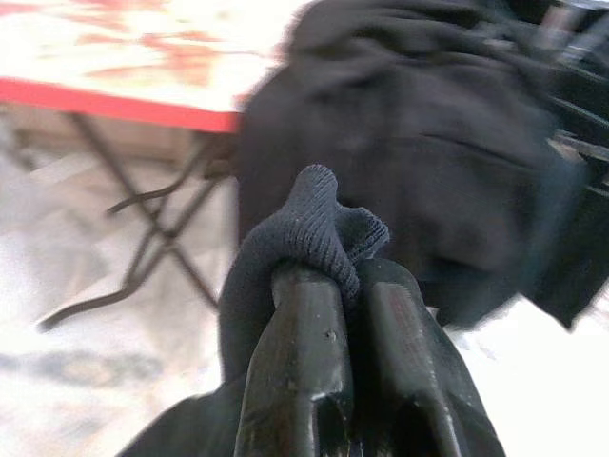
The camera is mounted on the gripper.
Relative to the camera, is the point at (x=318, y=188) farther off than the point at (x=59, y=367)? Return a boolean.
Answer:
false
I'd like the distance from the camera to the dark knit garment near (x=319, y=218). Give it in centimetres. Number only.
Answer:
9
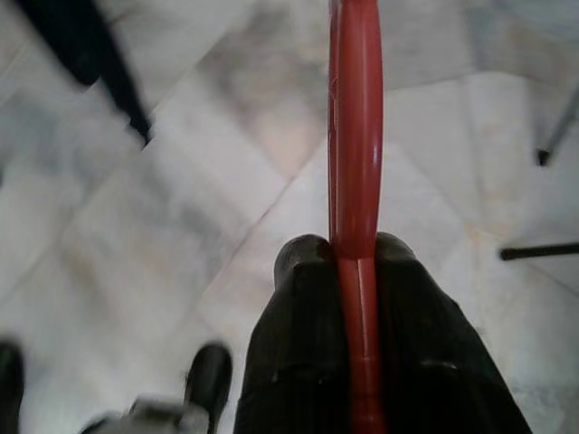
Relative to the camera, is the point at (x=368, y=147) farther off than the point at (x=544, y=128)? Return a boolean.
Answer:
false
I'd like the distance from the camera to the point at (x=496, y=29). Give it in centimetres. Number only.
Answer:
85
